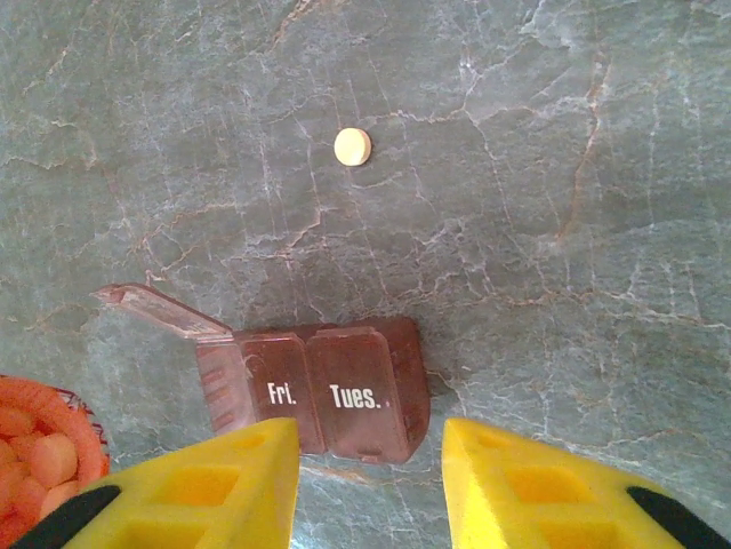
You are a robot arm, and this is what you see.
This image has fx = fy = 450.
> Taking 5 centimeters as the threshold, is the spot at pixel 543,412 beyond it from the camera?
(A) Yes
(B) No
(A) Yes
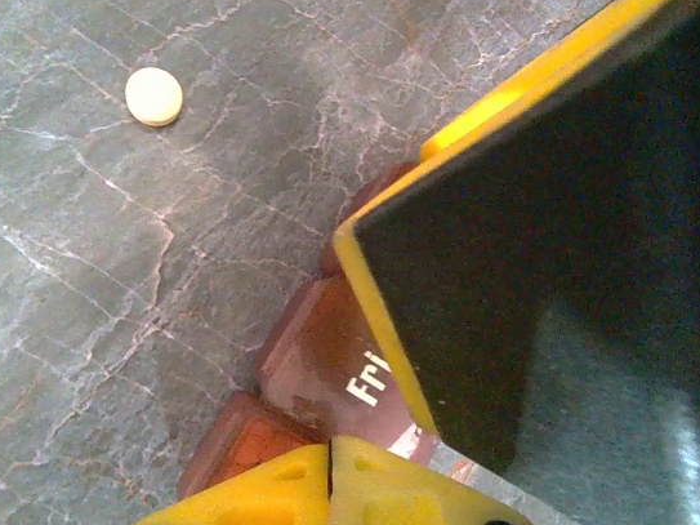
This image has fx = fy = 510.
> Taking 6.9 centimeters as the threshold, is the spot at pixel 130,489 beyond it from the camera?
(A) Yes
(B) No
(A) Yes
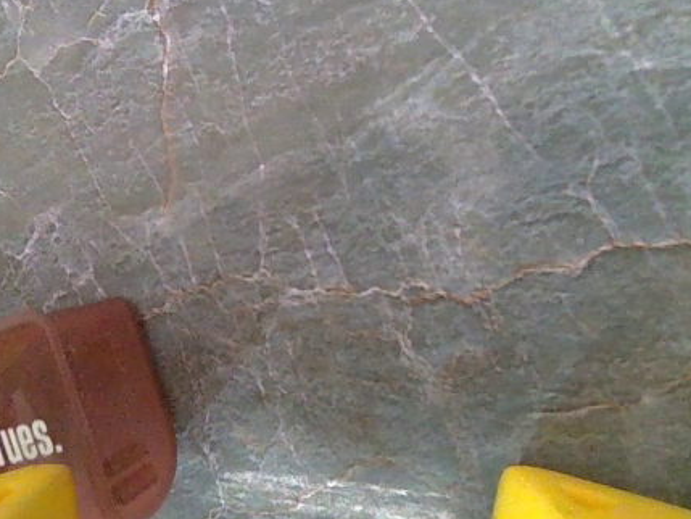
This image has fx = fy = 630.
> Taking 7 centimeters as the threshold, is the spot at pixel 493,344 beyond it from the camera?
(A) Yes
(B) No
(A) Yes
